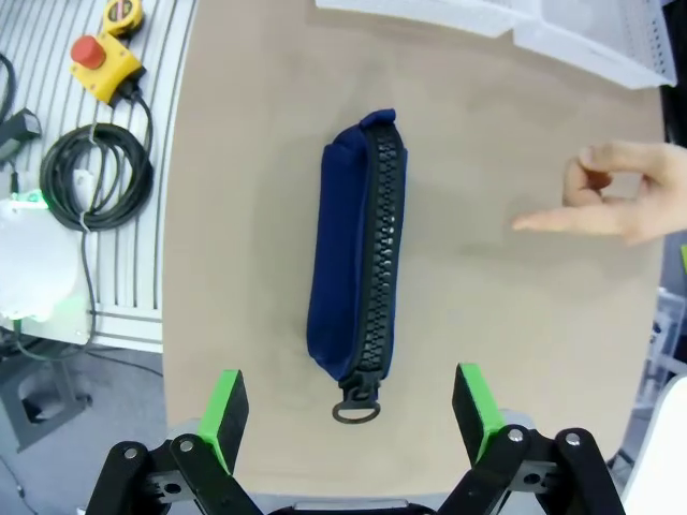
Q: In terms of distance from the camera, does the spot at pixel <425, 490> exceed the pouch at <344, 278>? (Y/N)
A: Y
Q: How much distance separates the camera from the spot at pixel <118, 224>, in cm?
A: That's 43 cm.
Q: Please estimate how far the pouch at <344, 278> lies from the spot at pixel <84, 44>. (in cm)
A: Just about 41 cm.
